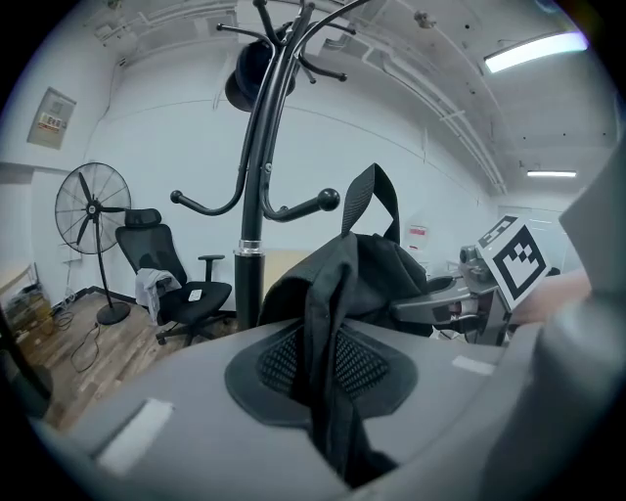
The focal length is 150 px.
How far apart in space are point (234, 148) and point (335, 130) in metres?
0.95

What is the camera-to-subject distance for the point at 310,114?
1112mm

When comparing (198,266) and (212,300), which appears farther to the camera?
(198,266)

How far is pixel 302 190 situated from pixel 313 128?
611 millimetres

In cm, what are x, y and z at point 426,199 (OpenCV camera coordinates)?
(155.1, -66.4, 169.9)

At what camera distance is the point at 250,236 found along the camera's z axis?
208mm

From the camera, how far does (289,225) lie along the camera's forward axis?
1296 mm

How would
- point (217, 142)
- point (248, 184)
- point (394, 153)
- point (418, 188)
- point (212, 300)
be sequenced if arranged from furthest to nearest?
point (418, 188)
point (394, 153)
point (217, 142)
point (212, 300)
point (248, 184)

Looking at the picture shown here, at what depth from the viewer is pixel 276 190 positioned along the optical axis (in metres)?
1.20

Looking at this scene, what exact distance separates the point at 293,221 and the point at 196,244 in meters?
0.89

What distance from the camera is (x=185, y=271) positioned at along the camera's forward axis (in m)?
1.08

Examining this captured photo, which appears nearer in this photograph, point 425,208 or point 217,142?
point 217,142

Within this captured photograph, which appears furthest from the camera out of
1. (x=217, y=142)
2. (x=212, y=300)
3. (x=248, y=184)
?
(x=217, y=142)

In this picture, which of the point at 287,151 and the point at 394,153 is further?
the point at 394,153

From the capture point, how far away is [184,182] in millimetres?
952

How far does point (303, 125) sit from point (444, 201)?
2290mm

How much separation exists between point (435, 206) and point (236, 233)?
2573 millimetres

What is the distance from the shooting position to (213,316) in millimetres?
1071

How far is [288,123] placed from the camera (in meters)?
1.09

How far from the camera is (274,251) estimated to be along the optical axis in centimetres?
120.7

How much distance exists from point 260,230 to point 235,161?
4.034 feet

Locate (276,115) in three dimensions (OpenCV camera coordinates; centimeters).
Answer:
(-6.2, -21.4, 18.9)

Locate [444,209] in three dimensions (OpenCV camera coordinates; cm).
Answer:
(206.1, -59.1, 186.0)
